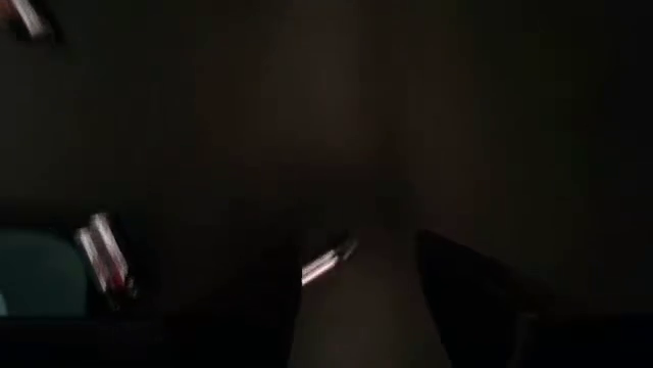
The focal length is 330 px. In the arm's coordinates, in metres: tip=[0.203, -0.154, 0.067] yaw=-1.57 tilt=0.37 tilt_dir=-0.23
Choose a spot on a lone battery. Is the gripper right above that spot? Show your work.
Lone battery: at (327, 263)
Where the gripper would land: (336, 223)
Error right in the picture: about -0.006 m
Error up in the picture: about -0.021 m
Picture right, in the arm's axes = (cos(yaw), sin(yaw)) = (cos(-1.57), sin(-1.57)) = (0.001, -1.000)
Picture up, in the arm's axes = (-sin(yaw), cos(yaw)) = (1.000, 0.001)
Move = error right * picture right + error up * picture up = -0.006 * (0.001, -1.000) + (-0.021) * (1.000, 0.001) = (-0.021, 0.006) m
New position = tip + move = (0.203, -0.154) + (-0.021, 0.006) = (0.182, -0.148) m
Distance to move = sqrt((-0.021)^2 + 0.006^2) = 0.022 m
Lined up (within 0.02 m)? 0.022 >= 0.02, so no
